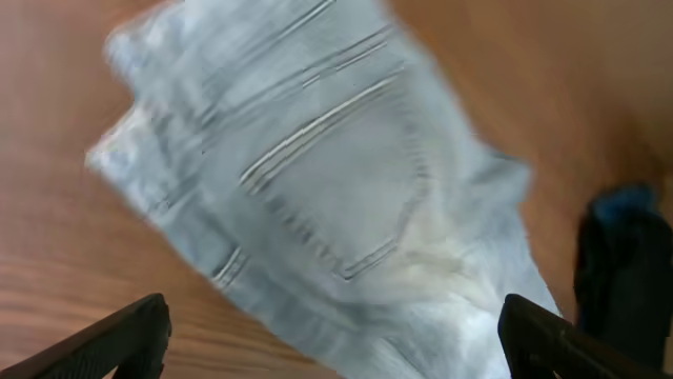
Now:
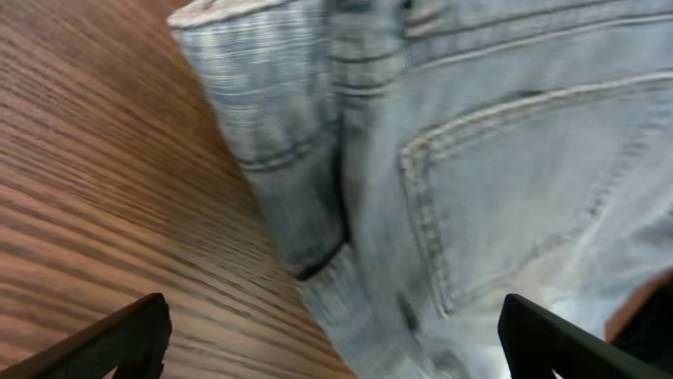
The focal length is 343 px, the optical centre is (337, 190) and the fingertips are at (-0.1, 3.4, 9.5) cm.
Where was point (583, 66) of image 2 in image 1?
[333, 92]
